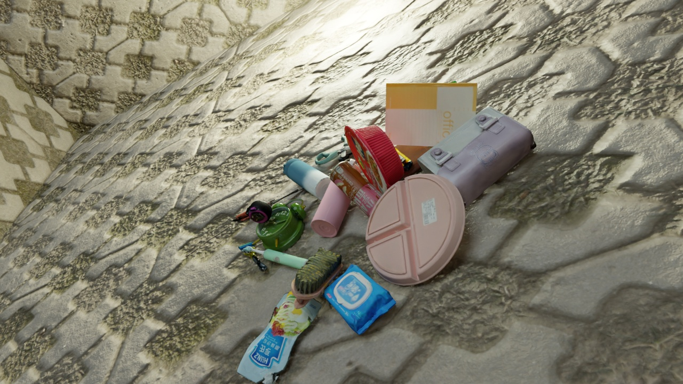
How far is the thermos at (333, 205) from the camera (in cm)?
116.4
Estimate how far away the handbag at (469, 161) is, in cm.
100.7
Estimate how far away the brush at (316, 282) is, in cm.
97.3
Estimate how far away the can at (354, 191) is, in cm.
109.5
